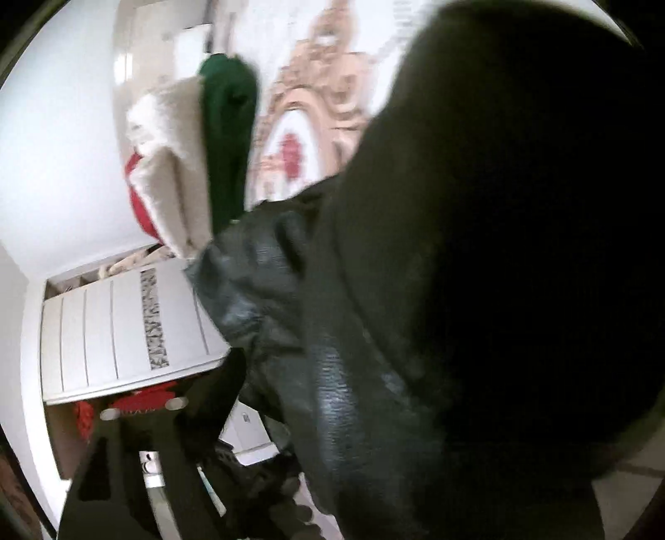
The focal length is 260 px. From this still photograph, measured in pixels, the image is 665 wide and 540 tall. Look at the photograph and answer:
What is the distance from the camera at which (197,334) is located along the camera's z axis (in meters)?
2.009

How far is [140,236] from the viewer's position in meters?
1.989

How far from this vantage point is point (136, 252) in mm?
2092

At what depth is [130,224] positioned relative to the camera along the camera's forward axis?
71.41 inches

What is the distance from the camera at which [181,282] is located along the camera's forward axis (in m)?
2.259

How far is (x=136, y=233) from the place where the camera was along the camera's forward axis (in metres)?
1.928

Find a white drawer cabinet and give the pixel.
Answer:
(124, 327)

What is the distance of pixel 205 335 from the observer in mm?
2023

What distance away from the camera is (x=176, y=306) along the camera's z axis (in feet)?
6.919
